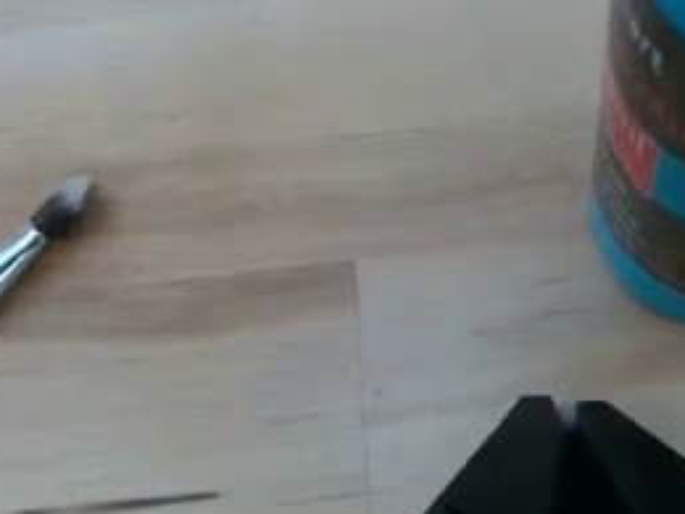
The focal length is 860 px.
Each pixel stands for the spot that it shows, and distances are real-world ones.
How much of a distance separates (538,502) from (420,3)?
0.267ft

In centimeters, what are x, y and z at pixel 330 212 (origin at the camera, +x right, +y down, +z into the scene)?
(-0.1, -0.6, 12.4)

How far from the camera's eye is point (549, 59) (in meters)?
0.12

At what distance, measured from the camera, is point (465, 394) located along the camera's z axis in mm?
113

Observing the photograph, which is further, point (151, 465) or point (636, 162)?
point (151, 465)

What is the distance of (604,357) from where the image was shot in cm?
10.9

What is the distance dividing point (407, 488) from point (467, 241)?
34 mm

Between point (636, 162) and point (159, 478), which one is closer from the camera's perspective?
point (636, 162)

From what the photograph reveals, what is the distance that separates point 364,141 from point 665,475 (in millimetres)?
67

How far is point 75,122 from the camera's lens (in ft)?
0.45

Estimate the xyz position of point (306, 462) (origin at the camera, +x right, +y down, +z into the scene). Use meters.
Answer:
(-0.004, 0.027, 0.116)

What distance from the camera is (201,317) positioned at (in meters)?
0.12

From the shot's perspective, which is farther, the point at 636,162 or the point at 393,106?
the point at 393,106

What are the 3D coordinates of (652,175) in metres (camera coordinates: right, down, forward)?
(0.028, -0.007, 0.074)

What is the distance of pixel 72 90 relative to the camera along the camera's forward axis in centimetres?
14.0

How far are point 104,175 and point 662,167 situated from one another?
0.09 meters

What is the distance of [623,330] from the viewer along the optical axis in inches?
4.32

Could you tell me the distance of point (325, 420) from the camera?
11.7cm

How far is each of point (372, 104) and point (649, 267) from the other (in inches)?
1.96

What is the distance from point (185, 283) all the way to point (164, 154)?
0.02m

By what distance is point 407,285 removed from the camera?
0.12 m
